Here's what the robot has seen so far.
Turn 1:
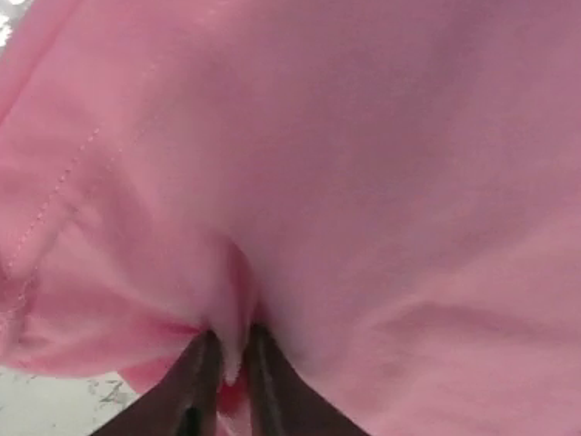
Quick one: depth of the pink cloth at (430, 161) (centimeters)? 12.2 cm.
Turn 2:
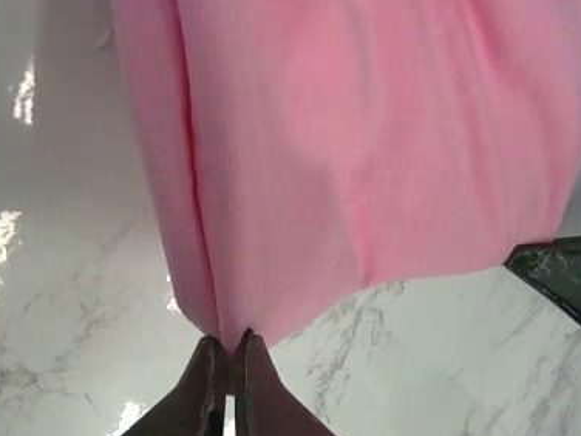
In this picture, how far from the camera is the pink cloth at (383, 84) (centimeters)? 22.0 cm.
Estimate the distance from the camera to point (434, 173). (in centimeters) 25.4 cm.
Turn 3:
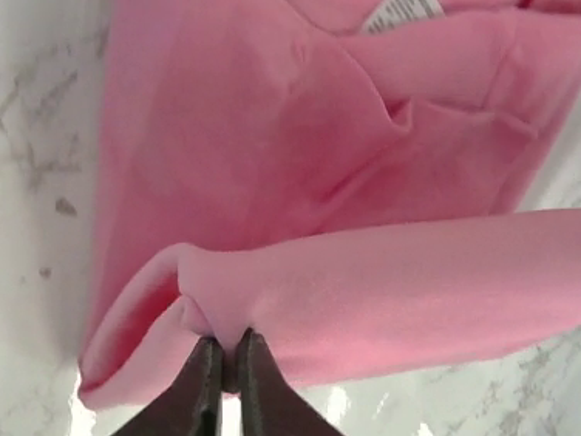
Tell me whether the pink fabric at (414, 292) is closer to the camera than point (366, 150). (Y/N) Y.
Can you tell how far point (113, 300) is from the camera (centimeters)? 27.6 cm.
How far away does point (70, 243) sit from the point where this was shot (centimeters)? 26.2 cm.
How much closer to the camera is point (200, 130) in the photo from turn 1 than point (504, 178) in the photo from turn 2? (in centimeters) 16.5 cm.
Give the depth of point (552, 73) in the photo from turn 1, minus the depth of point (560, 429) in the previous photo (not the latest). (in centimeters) -40.4 cm.
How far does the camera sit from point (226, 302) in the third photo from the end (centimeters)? 13.4 cm.
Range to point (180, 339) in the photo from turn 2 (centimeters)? 21.6 cm.
